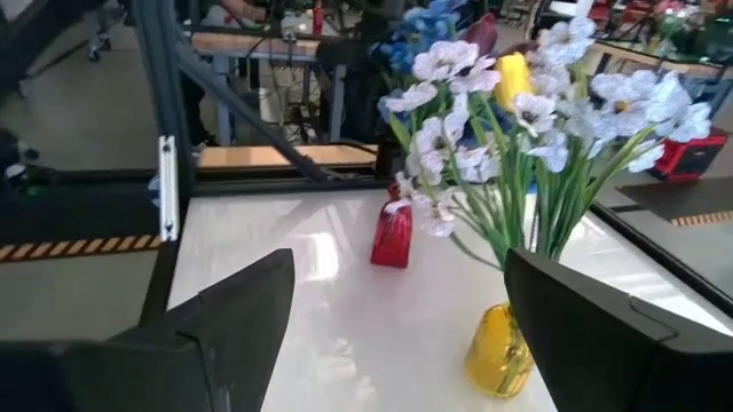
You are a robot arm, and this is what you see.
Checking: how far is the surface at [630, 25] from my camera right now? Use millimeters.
3294mm.
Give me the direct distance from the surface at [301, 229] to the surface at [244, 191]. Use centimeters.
14.0cm.
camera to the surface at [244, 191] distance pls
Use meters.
0.638m.
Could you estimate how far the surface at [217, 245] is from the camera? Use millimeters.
522mm.
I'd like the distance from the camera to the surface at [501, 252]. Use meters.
0.293m.
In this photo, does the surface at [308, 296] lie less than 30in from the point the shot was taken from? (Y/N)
Y.
